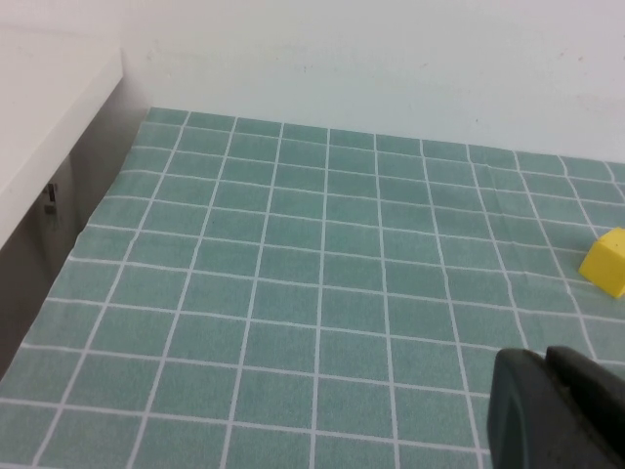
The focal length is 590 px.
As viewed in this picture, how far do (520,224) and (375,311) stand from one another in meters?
0.191

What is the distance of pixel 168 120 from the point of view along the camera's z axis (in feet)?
1.998

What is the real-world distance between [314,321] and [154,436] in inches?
5.18

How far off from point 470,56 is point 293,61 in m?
0.174

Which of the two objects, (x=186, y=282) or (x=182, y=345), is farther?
(x=186, y=282)

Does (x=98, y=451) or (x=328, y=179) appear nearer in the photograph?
(x=98, y=451)

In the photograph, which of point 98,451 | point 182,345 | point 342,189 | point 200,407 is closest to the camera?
point 98,451

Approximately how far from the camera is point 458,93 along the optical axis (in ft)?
2.009

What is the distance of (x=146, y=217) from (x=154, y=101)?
0.648 ft

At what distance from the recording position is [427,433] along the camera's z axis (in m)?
0.357

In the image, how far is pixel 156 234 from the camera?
46.9 cm

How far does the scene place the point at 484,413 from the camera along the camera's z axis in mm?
373

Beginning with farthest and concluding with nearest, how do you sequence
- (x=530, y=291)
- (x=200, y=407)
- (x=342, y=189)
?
(x=342, y=189) > (x=530, y=291) > (x=200, y=407)

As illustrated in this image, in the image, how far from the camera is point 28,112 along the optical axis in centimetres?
48.2

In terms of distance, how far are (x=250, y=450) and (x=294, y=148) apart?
1.110 feet

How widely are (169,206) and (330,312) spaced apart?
172 mm

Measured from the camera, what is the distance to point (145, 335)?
0.388 m

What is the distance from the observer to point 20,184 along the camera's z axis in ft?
1.395

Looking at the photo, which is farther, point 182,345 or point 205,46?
point 205,46

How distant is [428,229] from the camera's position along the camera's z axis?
0.518 metres

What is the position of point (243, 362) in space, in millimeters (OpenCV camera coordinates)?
(-45, 77, 381)

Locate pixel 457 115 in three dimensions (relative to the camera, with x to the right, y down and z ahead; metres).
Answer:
(0.151, -0.133, 0.628)

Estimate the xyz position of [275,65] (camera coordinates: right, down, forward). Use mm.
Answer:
(-38, -177, 601)
